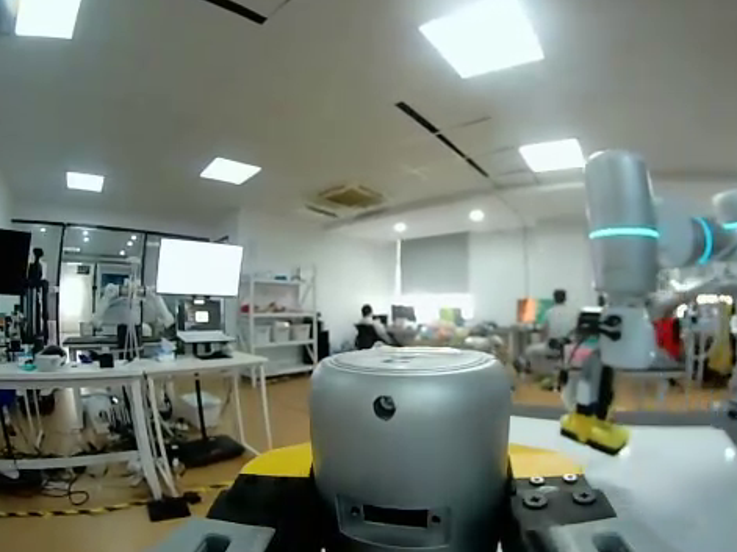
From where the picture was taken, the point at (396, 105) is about 94 in away.
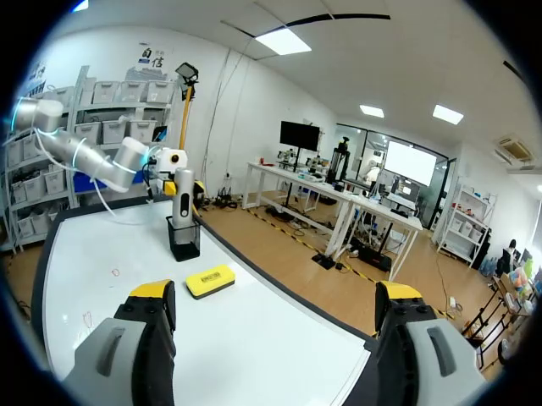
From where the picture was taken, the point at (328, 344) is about 10 in away.
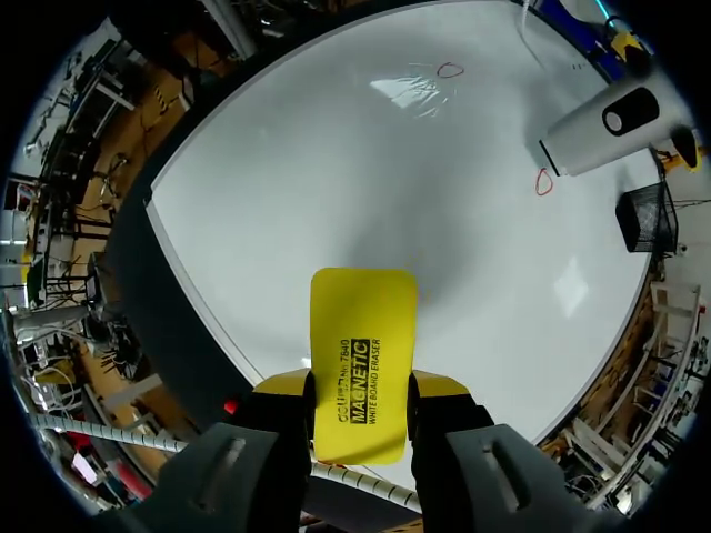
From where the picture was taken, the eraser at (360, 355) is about 4 in away.
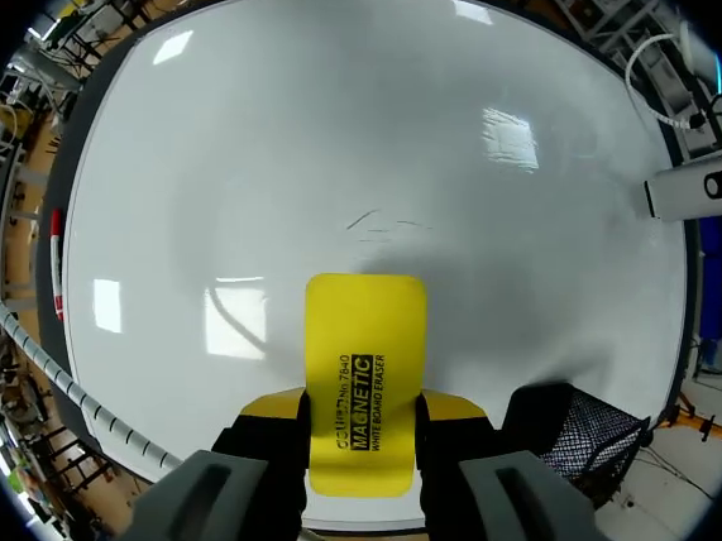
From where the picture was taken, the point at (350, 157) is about 7 in away.
